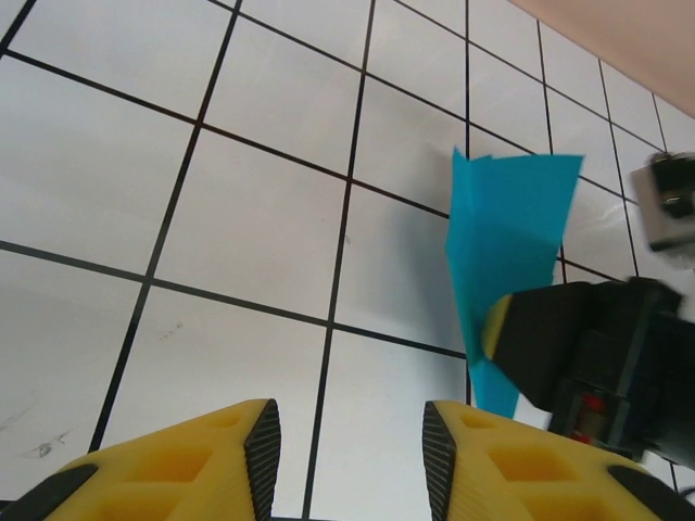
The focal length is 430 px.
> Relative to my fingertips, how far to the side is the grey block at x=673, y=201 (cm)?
It comes to 13.1cm to the right.
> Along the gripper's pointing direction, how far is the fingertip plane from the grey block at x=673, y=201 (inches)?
3.8in along the approach axis.
